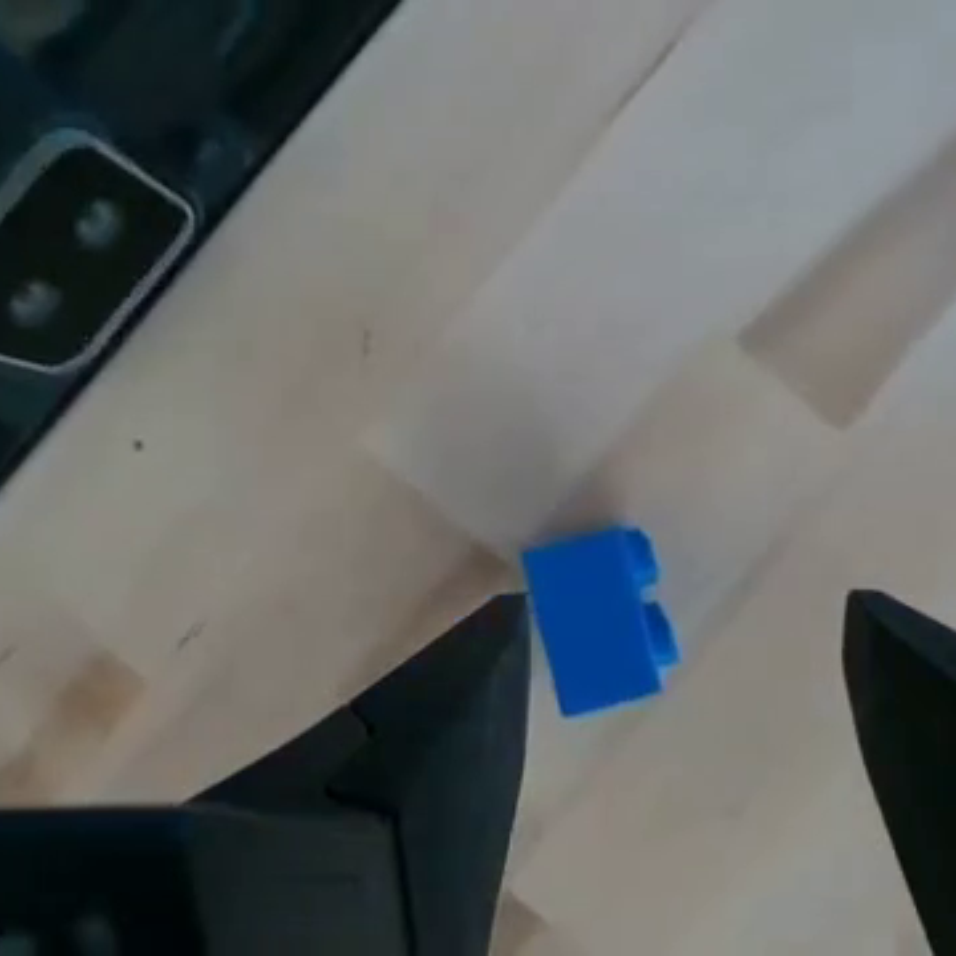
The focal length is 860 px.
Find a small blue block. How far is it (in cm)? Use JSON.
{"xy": [606, 633], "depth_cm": 15.8}
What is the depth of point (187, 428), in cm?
18.4
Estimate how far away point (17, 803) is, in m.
0.185
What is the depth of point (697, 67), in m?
0.188
